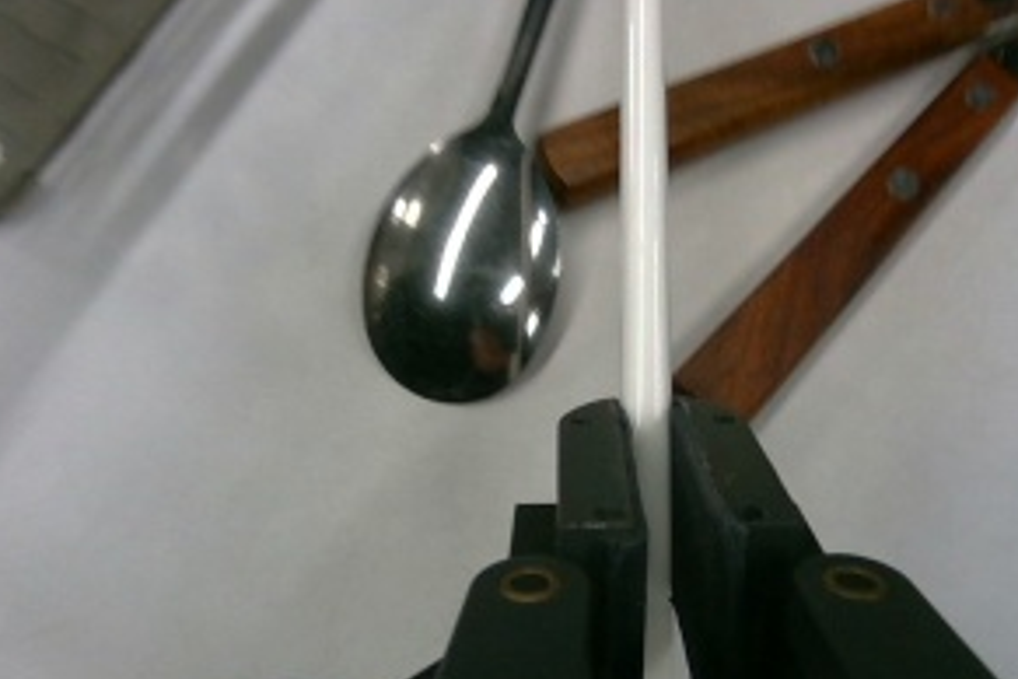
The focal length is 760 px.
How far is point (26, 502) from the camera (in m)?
0.141
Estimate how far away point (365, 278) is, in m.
0.145
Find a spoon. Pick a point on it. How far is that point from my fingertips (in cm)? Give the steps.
Where the fingertips would meet: at (648, 460), depth ≈ 11.4 cm
Spoon: at (463, 250), depth ≈ 14.2 cm
Forward = object depth − fingertip depth = 14.2 − 11.4 = 2.8 cm
Right of the fingertips ≈ -3.2 cm
Down from the fingertips ≈ -3.7 cm
Distance = √(forward² + right² + down²) = √(2.8² + (-3.2)² + (-3.7)²) = 5.6 cm
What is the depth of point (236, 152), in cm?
15.8
